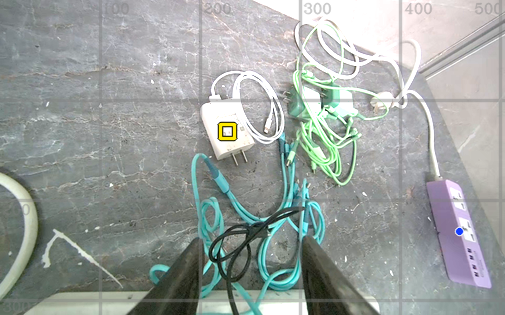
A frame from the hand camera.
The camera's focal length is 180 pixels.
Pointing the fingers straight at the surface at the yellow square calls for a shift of 0.03 m to the left and 0.02 m up.
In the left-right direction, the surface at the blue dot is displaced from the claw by 0.35 m to the right.
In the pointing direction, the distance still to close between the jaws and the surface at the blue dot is 0.14 m.
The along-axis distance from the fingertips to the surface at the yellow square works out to 0.12 m.
